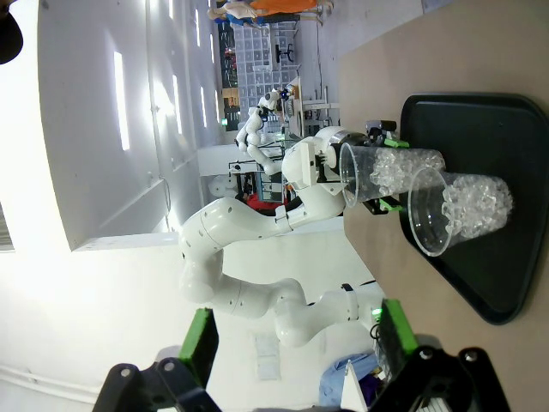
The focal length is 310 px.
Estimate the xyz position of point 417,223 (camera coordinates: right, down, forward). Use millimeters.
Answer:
(166, 9, 323)

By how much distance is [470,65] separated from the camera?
331 mm

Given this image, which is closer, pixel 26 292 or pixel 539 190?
pixel 539 190

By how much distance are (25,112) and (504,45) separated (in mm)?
1734

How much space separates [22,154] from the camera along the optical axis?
1.17 meters

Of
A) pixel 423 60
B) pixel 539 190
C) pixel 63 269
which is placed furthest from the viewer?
pixel 63 269

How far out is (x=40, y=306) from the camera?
127.3 cm

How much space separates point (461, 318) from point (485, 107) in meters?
0.34

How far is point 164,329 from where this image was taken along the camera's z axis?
1.26m

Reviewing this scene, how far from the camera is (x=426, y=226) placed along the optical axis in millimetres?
321

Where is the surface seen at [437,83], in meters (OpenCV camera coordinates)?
(0.283, -0.223, 0.443)

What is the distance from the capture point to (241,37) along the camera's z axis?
15.374ft

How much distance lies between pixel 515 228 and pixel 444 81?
263 mm

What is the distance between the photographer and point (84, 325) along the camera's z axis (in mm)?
1279

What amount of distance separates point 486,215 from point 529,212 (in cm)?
7.1

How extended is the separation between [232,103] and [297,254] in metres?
4.36

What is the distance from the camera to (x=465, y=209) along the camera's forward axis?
27.2 cm

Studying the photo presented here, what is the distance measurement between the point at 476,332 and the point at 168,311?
3.824ft

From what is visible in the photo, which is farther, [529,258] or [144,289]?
[144,289]

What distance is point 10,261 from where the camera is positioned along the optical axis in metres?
1.23

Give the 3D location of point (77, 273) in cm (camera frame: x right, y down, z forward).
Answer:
(-87.1, 26.2, 122.6)

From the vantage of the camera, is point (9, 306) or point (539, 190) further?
point (9, 306)

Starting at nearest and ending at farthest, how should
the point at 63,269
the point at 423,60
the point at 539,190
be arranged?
the point at 539,190 → the point at 423,60 → the point at 63,269
